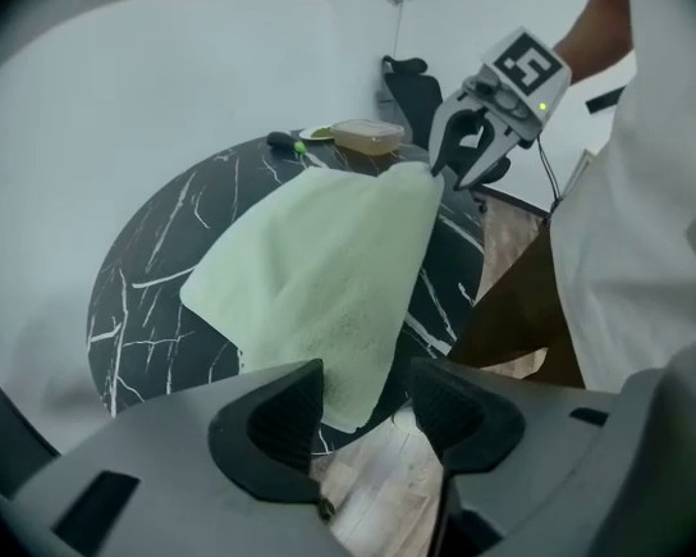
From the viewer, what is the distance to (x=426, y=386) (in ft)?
0.26

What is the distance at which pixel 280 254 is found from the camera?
8.53 inches

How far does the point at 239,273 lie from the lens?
20.7 cm

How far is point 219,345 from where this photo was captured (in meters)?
0.17

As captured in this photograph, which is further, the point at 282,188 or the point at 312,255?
the point at 282,188

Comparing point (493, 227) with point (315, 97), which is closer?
point (315, 97)

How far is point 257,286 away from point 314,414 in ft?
0.50

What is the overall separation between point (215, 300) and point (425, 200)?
0.26 m

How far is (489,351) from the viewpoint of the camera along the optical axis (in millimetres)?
306

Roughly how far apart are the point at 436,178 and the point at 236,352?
303mm

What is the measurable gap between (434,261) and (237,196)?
350mm

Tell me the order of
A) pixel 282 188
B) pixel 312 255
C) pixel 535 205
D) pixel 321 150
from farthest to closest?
pixel 535 205, pixel 321 150, pixel 282 188, pixel 312 255

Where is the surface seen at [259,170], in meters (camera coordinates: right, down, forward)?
(-0.198, -0.233, 0.372)

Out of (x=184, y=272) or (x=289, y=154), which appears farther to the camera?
(x=289, y=154)

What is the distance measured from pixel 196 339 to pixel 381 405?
0.621ft

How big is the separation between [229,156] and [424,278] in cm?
61.9

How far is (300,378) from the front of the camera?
68 mm

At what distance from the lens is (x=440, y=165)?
0.20m

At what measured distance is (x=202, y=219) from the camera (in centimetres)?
28.7

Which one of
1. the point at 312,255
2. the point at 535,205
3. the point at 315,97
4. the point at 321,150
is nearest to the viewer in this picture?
the point at 312,255

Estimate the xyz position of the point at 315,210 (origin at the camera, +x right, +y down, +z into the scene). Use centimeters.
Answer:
(-4.6, -9.4, 25.6)

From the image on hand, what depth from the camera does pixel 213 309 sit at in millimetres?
186

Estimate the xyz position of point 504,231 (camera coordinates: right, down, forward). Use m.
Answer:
(1.194, -0.358, 1.182)
